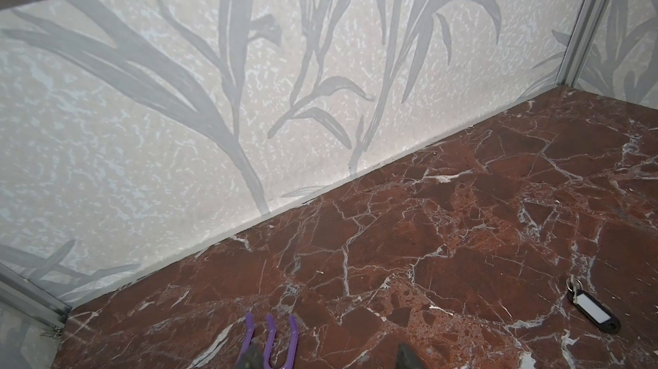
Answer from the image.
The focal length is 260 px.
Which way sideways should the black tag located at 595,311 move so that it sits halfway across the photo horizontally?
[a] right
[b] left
b
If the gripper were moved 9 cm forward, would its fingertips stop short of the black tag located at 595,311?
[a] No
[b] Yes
b
